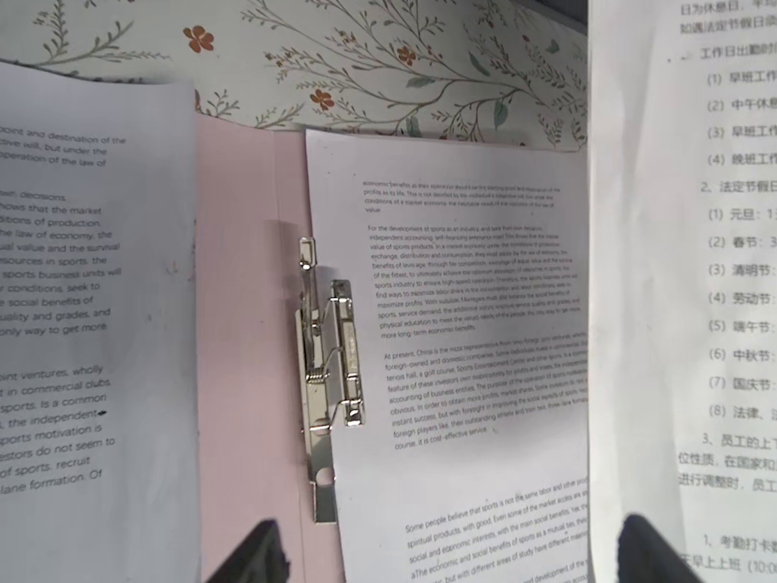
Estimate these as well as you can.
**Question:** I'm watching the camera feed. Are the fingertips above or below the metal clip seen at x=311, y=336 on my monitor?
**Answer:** Below

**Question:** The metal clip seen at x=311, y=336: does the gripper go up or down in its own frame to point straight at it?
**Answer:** Down

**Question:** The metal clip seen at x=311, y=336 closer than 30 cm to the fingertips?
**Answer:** Yes

